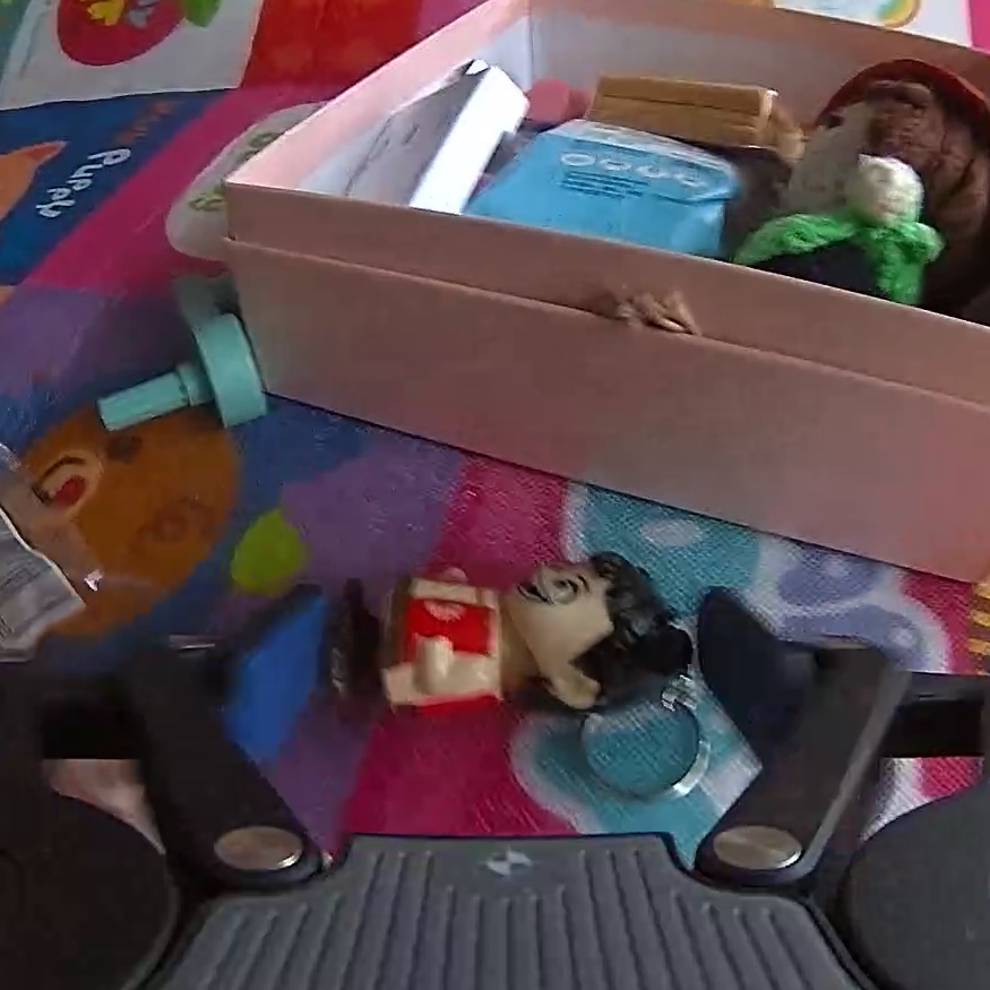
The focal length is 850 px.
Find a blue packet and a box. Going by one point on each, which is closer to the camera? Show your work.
Blue packet: pixel (599, 180), depth ≈ 21.8 cm
Box: pixel (825, 415), depth ≈ 16.3 cm
Depths: 16.3 < 21.8
Closer: box
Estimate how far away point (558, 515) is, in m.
0.202
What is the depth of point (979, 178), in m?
0.187
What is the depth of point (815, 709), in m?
0.081
